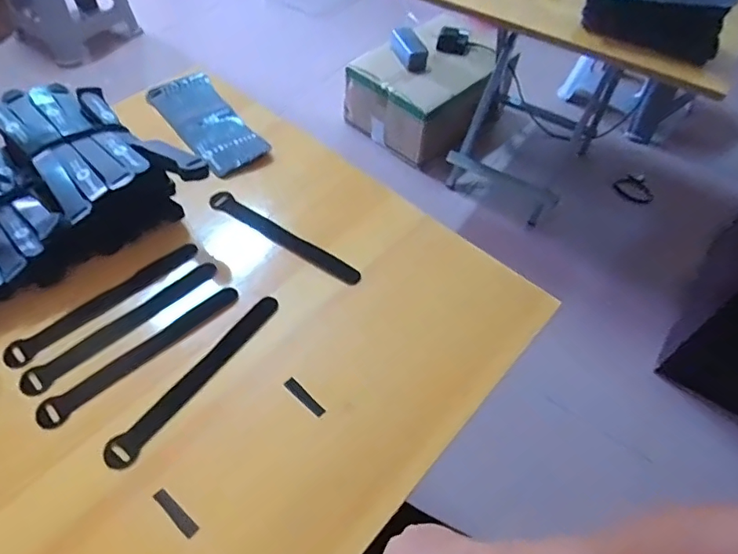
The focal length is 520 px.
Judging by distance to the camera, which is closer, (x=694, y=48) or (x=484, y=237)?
(x=694, y=48)

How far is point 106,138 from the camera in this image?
1.703ft

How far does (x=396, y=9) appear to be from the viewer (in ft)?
6.03

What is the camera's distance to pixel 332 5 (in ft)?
6.11

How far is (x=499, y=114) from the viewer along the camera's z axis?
5.041 ft

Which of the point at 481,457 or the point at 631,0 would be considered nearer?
the point at 631,0

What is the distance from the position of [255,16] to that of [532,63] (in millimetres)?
1115

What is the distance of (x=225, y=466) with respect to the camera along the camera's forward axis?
1.392 feet

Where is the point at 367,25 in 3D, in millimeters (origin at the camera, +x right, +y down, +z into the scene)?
(-8, -888, 1843)

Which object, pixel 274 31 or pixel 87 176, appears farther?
pixel 274 31

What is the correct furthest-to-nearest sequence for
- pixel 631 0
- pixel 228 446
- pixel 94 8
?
pixel 94 8 → pixel 631 0 → pixel 228 446

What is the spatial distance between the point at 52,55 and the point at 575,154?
166.1 centimetres

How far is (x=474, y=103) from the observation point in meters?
1.27

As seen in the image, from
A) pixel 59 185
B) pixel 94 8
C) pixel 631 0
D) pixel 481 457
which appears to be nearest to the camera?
pixel 59 185

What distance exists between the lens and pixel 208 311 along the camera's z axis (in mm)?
503

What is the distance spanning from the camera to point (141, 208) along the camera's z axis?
21.04 inches

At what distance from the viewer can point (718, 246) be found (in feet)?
3.92

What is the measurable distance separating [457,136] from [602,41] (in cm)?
44.6

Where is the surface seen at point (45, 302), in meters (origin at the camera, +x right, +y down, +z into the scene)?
(-0.314, 0.025, 0.488)

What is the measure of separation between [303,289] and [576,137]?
1.17m

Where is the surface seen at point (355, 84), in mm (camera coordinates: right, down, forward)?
(-37, -514, 1390)

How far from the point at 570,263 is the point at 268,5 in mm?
1463

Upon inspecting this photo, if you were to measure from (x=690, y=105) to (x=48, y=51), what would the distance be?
2056mm
